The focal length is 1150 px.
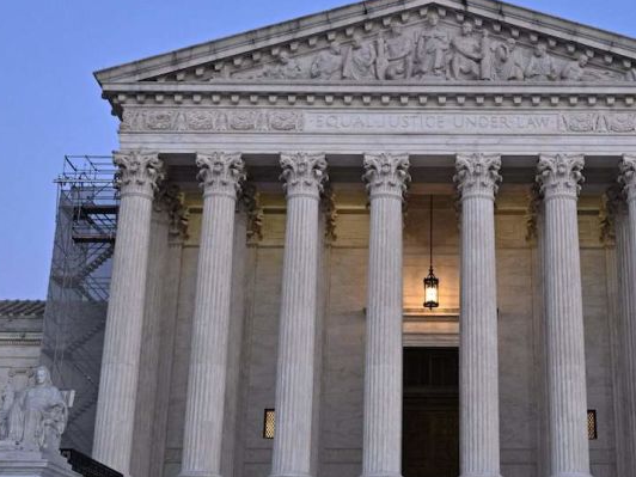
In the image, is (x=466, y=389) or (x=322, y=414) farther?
(x=322, y=414)

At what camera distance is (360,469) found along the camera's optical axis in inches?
1587

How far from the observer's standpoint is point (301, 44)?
37957 mm

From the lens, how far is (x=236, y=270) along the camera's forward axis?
3917cm

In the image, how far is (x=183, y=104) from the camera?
37.9m

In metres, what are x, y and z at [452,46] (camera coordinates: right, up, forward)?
(4.46, 6.38, 37.62)

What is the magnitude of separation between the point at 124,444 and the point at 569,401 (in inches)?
527

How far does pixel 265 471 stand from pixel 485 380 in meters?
9.63

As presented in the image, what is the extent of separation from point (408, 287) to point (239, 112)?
10.3 metres

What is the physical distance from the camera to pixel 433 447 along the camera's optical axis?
41774 mm

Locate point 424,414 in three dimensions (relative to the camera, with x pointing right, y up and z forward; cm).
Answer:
(395, -643, 4211)

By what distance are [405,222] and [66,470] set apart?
724 inches

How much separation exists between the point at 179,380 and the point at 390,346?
8.82 m

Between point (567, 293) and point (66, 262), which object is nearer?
point (567, 293)

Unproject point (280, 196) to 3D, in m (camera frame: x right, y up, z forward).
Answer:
(-1.34, 1.55, 42.44)

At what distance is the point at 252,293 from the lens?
42434 millimetres

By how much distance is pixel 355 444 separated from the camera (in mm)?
40696

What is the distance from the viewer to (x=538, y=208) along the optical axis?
38.6 metres

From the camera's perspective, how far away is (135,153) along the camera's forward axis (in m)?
37.5

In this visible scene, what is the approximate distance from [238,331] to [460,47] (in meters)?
12.2

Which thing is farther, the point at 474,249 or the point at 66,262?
the point at 66,262
